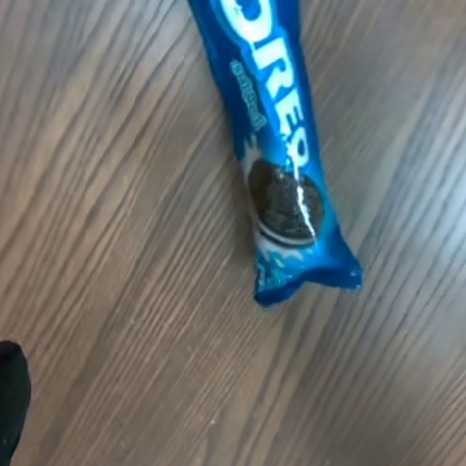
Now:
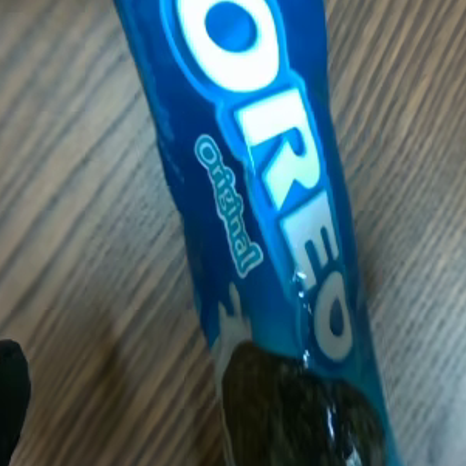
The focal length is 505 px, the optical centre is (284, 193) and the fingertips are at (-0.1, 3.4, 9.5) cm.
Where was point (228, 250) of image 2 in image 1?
[249, 116]
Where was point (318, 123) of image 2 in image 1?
[293, 54]
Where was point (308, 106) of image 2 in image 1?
[288, 45]
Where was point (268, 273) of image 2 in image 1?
[269, 129]
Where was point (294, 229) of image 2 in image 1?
[280, 108]
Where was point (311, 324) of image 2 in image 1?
[289, 151]
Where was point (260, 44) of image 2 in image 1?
[263, 15]
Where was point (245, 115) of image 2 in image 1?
[256, 53]
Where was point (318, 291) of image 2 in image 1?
[292, 136]
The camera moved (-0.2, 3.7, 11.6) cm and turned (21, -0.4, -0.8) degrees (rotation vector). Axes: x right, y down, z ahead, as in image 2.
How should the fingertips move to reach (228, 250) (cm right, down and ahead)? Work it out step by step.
In image 1: (249, 116)
Lens distortion: small
Corrected for the turn = (249, 116) rotated by (-21, 0.4, 0.8) degrees = (252, 303)
Parallax in y = 303 - 250 = 53 px
Pixels from centre = 303 - 193 = 110 px
Depth = (focal length * move down - pixels from centre * move ahead) / parallax = (505 * 3.7 - 110 * 11.6) / 53 = (1868.5 - 1276) / 53 = 592.5 / 53 = 11.2 cm
Right of the camera = (x - centre x) * depth / focal length = (228 - 284) * 11.2 / 505 = -1.2 cm
Down from the camera = (y - centre y) * depth / focal length = (250 - 193) * 11.2 / 505 = 1.3 cm
Offset = (right, down, depth) - fingertips = (-1.2, 1.3, 11.2) - (-0.1, 3.4, 9.5) = (-1.1, -2.1, 1.7) cm
If I closed now, would that point be between the fingertips? no
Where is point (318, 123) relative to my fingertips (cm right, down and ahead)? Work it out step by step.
In image 1: (293, 54)
Lens distortion: small
Corrected for the turn = (293, 54) rotated by (-21, 0.4, 0.8) degrees = (297, 243)
Parallax in y = 243 - 123 = 120 px
Pixels from centre = 243 - 193 = 50 px
Depth = (focal length * move down - pixels from centre * move ahead) / parallax = (505 * 3.7 - 50 * 11.6) / 120 = (1868.5 - 580) / 120 = 1288.5 / 120 = 10.7 cm
Right of the camera = (x - centre x) * depth / focal length = (318 - 284) * 10.7 / 505 = 0.7 cm
Down from the camera = (y - centre y) * depth / focal length = (123 - 193) * 10.7 / 505 = -1.5 cm
Offset = (right, down, depth) - fingertips = (0.7, -1.5, 10.7) - (-0.1, 3.4, 9.5) = (0.8, -4.9, 1.2) cm
If I closed now, would that point be between the fingertips? no
